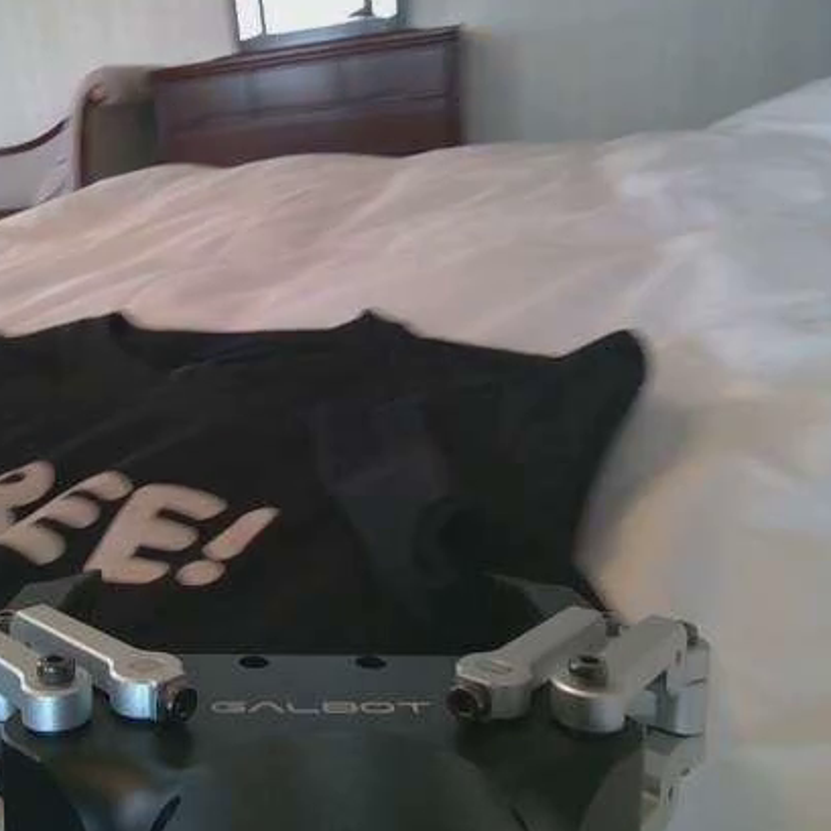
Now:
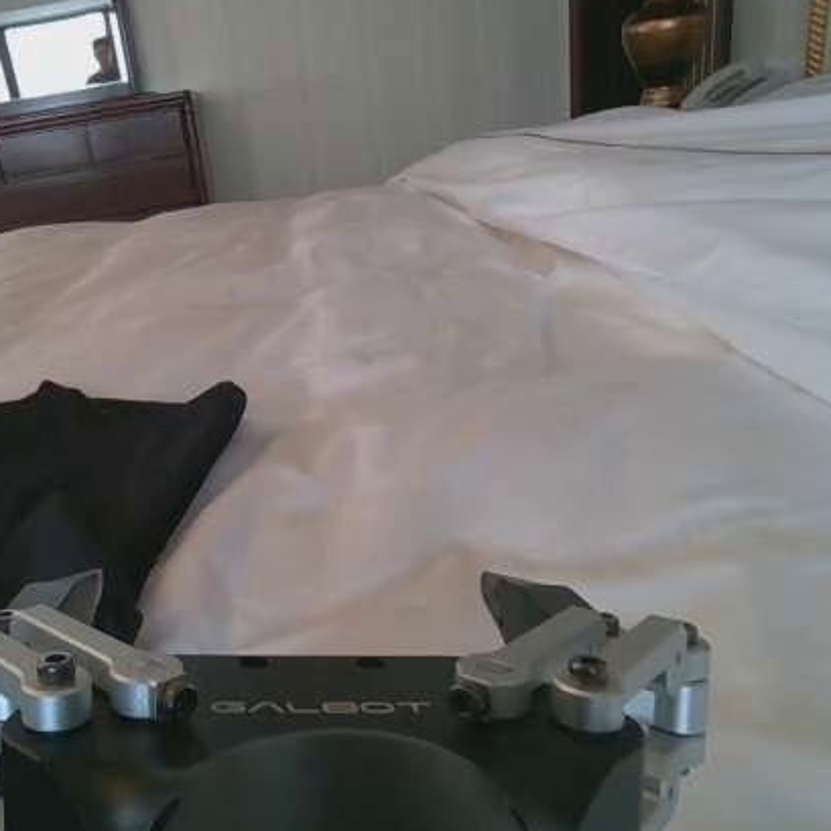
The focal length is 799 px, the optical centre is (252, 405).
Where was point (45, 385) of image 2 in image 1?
[366, 315]
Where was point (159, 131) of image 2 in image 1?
[419, 69]
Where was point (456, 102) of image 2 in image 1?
[774, 48]
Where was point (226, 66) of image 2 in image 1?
[501, 1]
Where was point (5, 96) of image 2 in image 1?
[257, 31]
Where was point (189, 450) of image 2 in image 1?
[590, 417]
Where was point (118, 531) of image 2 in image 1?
[522, 517]
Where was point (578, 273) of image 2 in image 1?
out of view
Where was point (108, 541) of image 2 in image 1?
[516, 531]
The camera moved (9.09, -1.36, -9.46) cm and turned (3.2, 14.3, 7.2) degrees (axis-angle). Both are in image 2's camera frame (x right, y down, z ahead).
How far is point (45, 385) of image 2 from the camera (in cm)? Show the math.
Same point in image 1: (366, 315)
Lens distortion: small
Corrected for the turn = (366, 315) rotated by (-3.2, -14.3, -7.2) degrees = (157, 359)
Shift in x = 157 - 45 = 112 px
Pixels from centre = 157 - 252 = -95 px
Depth = (focal length · move right - pixels from centre · move ahead) / shift = (799 · 9.09 - (-95) · (-9.46)) / 112 = (7262.91 - 898.7) / 112 = 6364.21 / 112 = 56.8 cm
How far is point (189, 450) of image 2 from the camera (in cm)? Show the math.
Same point in image 1: (590, 417)
Lens distortion: small
Corrected for the turn = (590, 417) rotated by (-3.2, -14.3, -7.2) degrees = (376, 432)
Shift in x = 376 - 189 = 187 px
Pixels from centre = 376 - 252 = 124 px
Depth = (focal length · move right - pixels from centre · move ahead) / shift = (799 · 9.09 - 124 · (-9.46)) / 187 = (7262.91 - (-1173.04)) / 187 = 8435.95 / 187 = 45.1 cm
